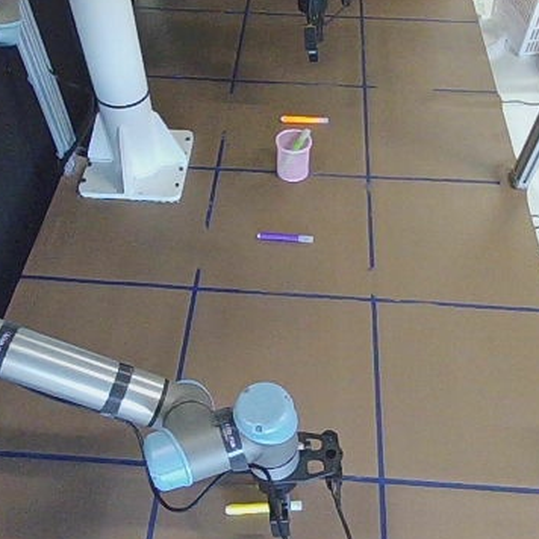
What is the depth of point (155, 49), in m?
1.806
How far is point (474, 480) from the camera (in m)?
1.007
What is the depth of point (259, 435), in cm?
67.6
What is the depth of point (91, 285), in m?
1.262
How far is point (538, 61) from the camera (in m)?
1.966
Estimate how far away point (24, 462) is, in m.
1.029
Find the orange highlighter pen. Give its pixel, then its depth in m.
(286, 118), 1.599 m
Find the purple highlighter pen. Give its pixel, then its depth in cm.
(300, 238), 133.6 cm
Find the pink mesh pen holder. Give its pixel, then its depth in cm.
(294, 167), 143.9 cm
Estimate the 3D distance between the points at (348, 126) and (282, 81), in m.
0.293
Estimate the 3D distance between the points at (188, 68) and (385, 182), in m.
0.757
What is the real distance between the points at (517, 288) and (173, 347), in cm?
77.3
